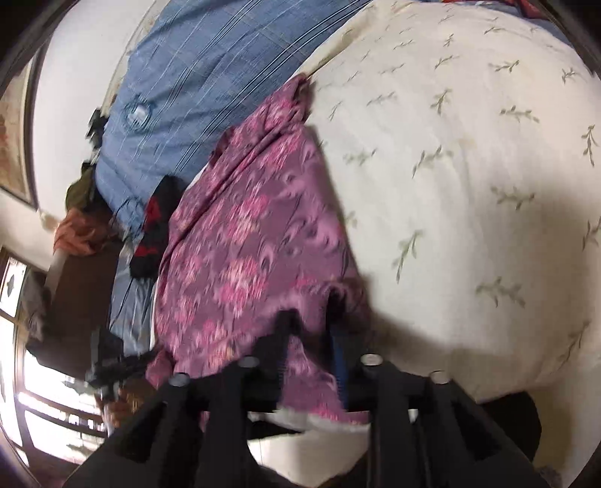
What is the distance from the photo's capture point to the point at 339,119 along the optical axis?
0.639 ft

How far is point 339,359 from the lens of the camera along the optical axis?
3.19 inches

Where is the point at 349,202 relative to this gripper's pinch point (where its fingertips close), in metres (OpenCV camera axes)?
(0.032, -0.075, 0.032)

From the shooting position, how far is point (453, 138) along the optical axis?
4.42 inches

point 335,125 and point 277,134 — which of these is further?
point 277,134

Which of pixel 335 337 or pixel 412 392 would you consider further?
pixel 335 337

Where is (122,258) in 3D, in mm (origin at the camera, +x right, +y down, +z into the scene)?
(-737, 12, 723)

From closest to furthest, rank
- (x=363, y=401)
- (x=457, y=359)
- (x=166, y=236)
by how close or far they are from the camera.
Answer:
(x=363, y=401), (x=457, y=359), (x=166, y=236)

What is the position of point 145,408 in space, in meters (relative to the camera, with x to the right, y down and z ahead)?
(-0.054, 0.053, 0.052)

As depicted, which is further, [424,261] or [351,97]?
[351,97]

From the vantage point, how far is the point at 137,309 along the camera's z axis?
55.2cm

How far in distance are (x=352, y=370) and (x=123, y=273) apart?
0.92m

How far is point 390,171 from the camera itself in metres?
0.14

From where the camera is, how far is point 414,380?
0.07m

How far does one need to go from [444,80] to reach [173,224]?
534 millimetres

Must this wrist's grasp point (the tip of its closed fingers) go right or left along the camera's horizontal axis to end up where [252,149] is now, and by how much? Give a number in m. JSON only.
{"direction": "left", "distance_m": 0.065}

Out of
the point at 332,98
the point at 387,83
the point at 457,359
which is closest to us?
the point at 457,359

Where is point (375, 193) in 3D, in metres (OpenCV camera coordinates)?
(0.049, -0.042, 0.148)

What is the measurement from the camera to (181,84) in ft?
1.22

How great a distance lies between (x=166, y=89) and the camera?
14.84 inches

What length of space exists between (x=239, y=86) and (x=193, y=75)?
0.404ft

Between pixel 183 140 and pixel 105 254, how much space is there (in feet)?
2.12

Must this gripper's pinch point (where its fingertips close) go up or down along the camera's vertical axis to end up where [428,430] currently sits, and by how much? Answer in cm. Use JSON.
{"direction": "down", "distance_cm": 2.2}

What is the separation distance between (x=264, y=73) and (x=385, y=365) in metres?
0.51

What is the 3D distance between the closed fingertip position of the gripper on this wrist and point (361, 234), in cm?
6.5

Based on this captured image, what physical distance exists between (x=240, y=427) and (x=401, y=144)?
0.18 metres

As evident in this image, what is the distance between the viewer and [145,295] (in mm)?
575
